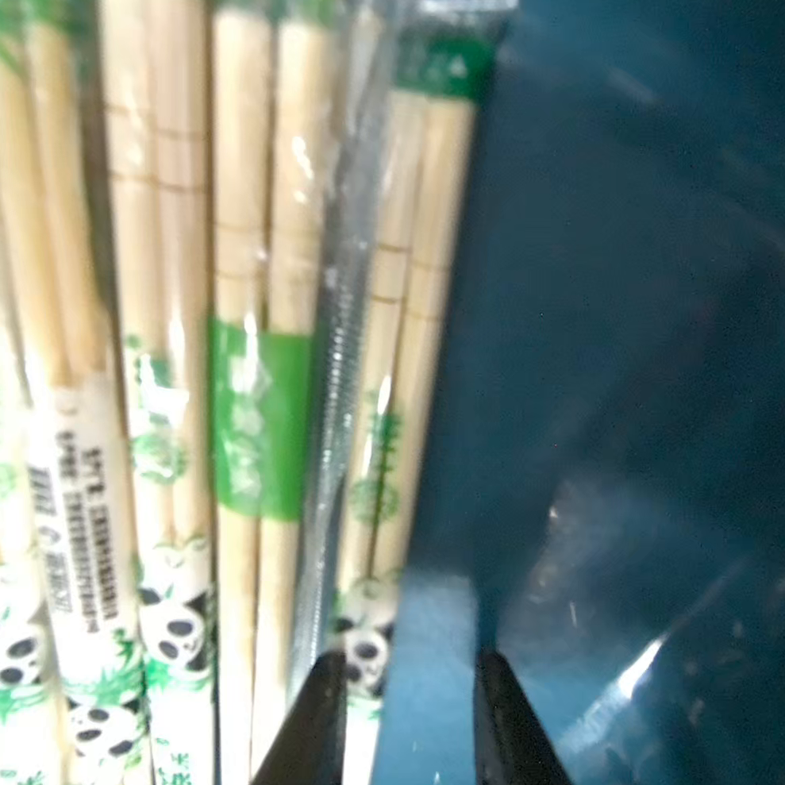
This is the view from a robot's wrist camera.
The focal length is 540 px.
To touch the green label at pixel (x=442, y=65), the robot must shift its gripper 0 cm right, 9 cm up and 0 cm forward.
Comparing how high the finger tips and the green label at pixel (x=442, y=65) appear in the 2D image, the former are lower.
